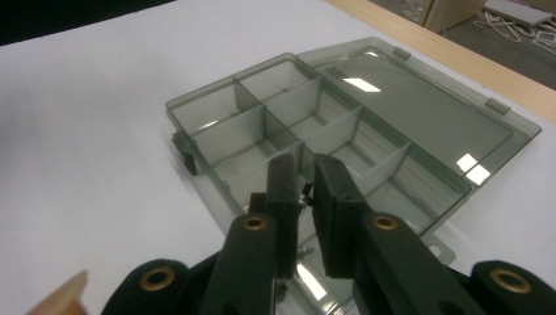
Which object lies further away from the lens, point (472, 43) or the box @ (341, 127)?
Point (472, 43)
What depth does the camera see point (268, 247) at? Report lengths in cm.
6.3 centimetres
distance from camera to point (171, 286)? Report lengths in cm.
5.5 centimetres
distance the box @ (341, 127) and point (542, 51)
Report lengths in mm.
1759 millimetres
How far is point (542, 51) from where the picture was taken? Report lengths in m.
1.382 metres
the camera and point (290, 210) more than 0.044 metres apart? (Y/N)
Y
